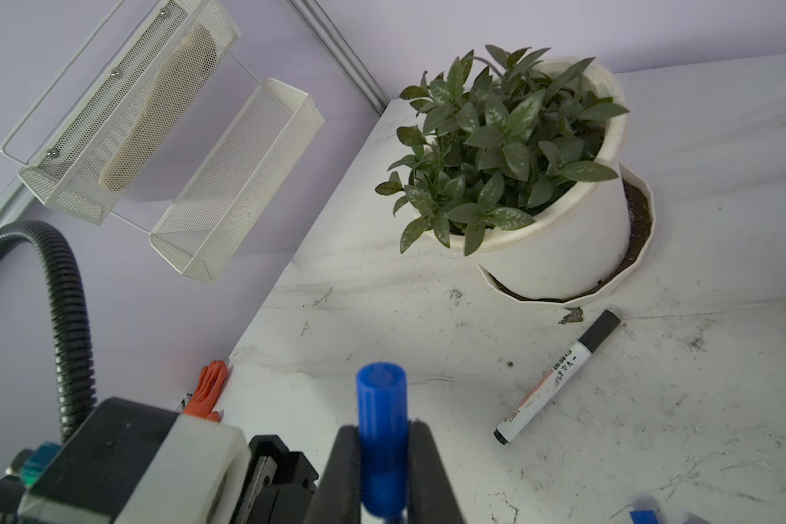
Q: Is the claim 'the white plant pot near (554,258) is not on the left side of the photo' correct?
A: yes
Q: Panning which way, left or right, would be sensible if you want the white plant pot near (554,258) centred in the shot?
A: right
